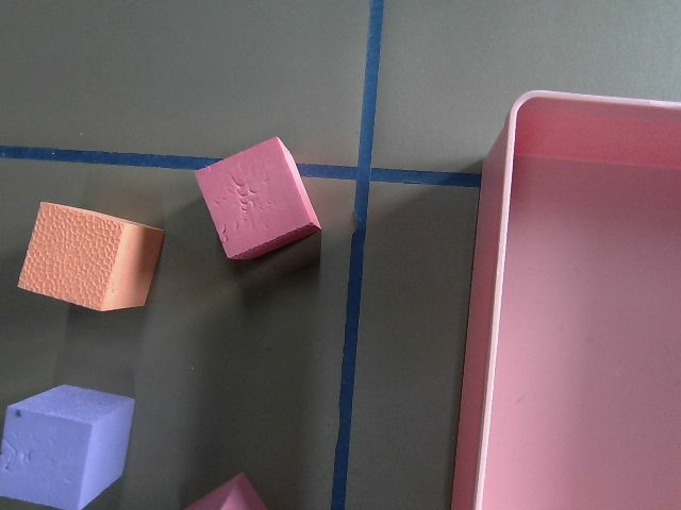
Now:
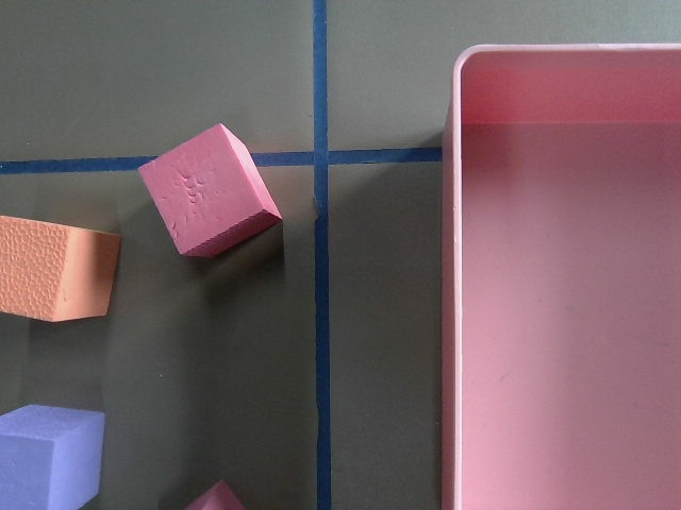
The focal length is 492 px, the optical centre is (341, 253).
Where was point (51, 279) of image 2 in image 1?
[102, 271]
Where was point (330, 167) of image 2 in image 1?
[372, 183]
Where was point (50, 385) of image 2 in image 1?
[84, 367]
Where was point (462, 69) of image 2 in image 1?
[519, 110]
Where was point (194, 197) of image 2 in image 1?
[245, 204]
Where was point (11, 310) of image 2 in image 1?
[61, 297]
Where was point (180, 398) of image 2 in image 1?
[208, 392]
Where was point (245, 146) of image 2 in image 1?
[292, 157]
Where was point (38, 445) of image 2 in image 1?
[77, 427]
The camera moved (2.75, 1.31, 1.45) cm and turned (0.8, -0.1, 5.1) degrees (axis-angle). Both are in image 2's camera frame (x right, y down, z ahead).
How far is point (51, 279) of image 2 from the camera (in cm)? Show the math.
Same point in image 1: (102, 271)
Lens distortion: small
With the camera's turn undone = (102, 271) rotated by (-0.8, 0.1, -5.1) degrees = (106, 299)
Parallax in x = 106 - 51 = 55 px
Pixels from centre = 106 - 341 = -235 px
Depth = (focal length × move right - pixels from centre × move ahead) / parallax = (492 × 2.75 - (-235) × 1.45) / 55 = (1353 - (-340.75)) / 55 = 1693.75 / 55 = 30.8 cm
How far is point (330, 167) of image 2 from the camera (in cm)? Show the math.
Same point in image 1: (372, 183)
Lens distortion: small
With the camera's turn undone = (372, 183) rotated by (-0.8, 0.1, -5.1) degrees = (367, 187)
Parallax in x = 367 - 330 = 37 px
Pixels from centre = 367 - 341 = 26 px
Depth = (focal length × move right - pixels from centre × move ahead) / parallax = (492 × 2.75 - 26 × 1.45) / 37 = (1353 - 37.7) / 37 = 1315.3 / 37 = 35.5 cm
